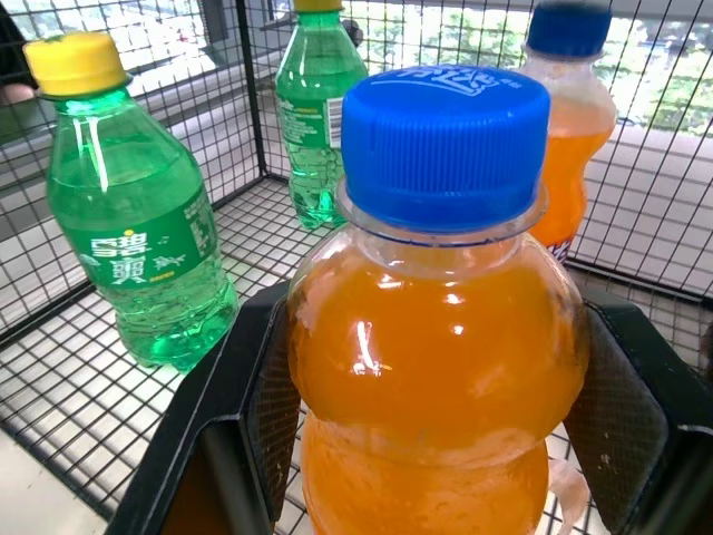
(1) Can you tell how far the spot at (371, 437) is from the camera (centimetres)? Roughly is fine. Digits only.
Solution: 7
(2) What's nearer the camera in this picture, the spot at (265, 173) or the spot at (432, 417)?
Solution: spot at (432, 417)
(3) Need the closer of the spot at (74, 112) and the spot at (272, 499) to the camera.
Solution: spot at (272, 499)
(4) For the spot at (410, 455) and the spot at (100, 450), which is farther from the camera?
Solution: spot at (100, 450)
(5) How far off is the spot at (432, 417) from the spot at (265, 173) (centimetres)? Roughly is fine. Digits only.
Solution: 42
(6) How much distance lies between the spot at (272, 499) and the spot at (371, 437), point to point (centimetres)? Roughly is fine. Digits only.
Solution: 2
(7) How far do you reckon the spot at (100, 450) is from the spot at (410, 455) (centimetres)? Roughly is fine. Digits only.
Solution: 21
